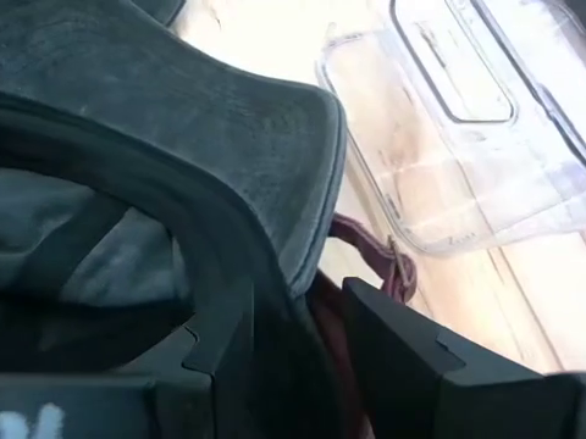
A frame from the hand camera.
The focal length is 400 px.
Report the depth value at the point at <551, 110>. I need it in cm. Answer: approx. 28.0 cm
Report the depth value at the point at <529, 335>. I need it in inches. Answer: approx. 8.6 in
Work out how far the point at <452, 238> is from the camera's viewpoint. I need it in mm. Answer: approx. 223 mm
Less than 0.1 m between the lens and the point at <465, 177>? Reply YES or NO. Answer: NO
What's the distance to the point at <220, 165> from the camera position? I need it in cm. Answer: approx. 15.7 cm
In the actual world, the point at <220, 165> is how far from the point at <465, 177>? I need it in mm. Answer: approx. 153 mm
